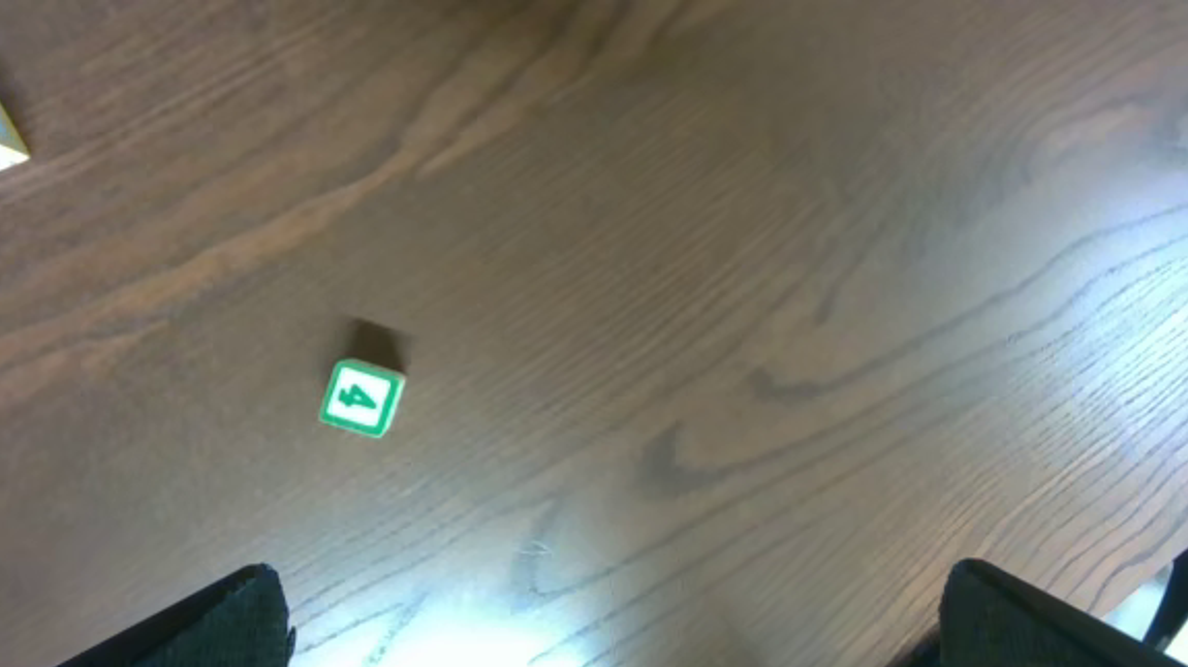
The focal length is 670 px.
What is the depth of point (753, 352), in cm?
37.7
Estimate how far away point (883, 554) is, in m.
0.398
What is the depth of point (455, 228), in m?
0.342
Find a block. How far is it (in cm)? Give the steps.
Pixel: (364, 393)
Edge pixels: (329, 388), (394, 408)
Size in the image = √((394 − 329)² + (408 − 388)²) = 68 px
True size ≈ 3.0 cm
Distance = focal length × true size / size in the image = 670 × 3.0 / 68 = 29.6 cm
